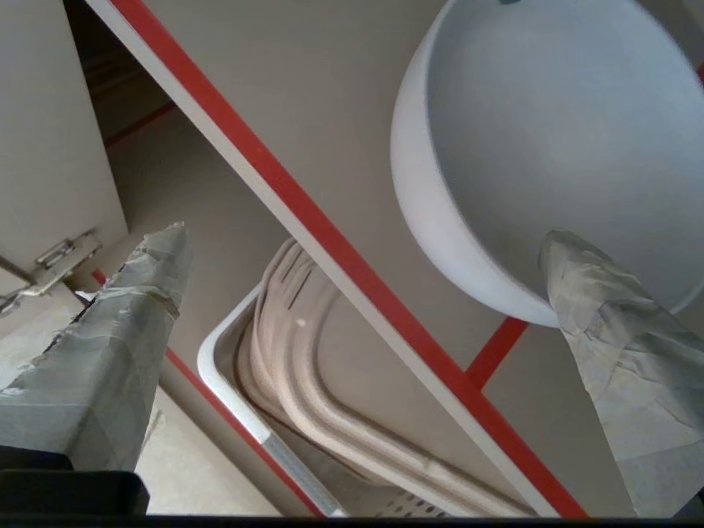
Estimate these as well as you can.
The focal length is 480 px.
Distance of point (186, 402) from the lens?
approximately 0.513 meters
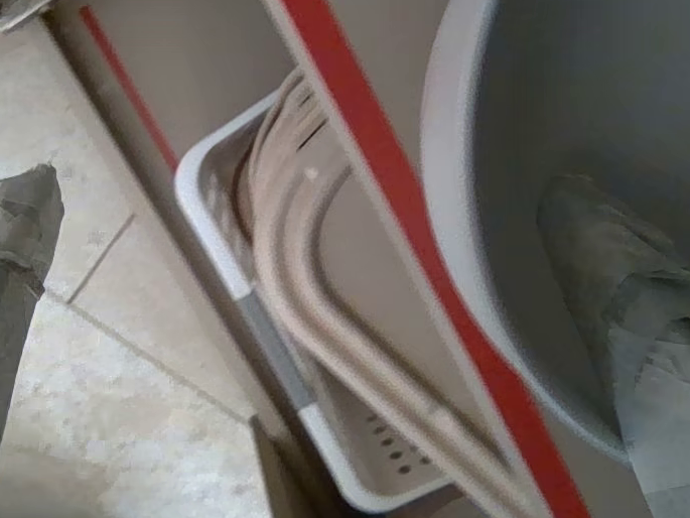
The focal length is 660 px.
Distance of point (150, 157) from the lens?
approximately 0.543 meters
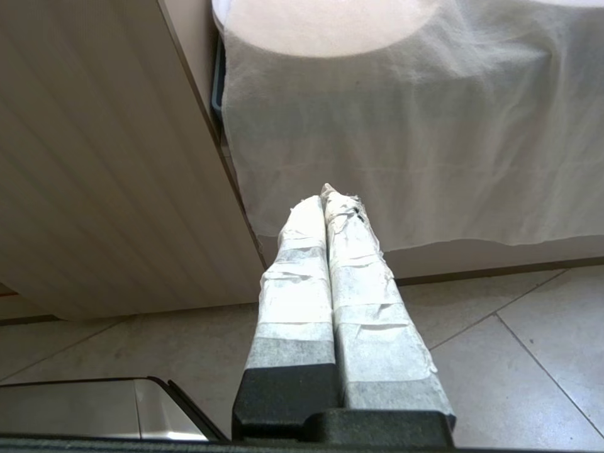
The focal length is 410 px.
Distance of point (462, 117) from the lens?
approximately 0.408 meters
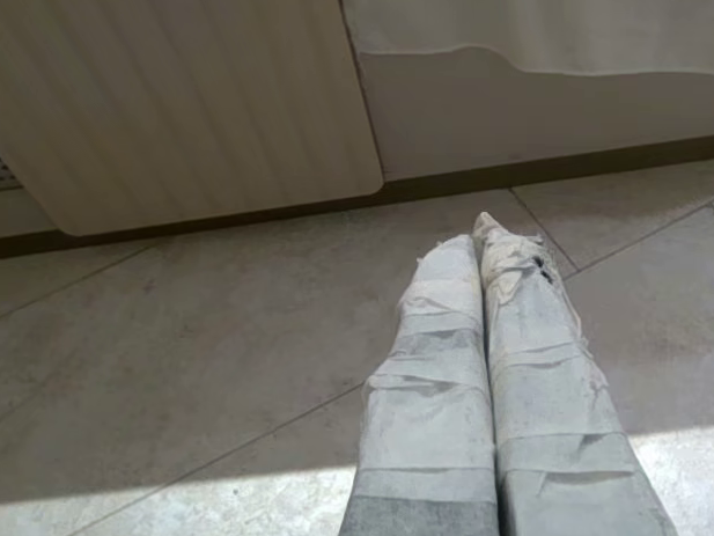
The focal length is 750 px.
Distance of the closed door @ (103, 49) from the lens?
approximately 0.744 meters
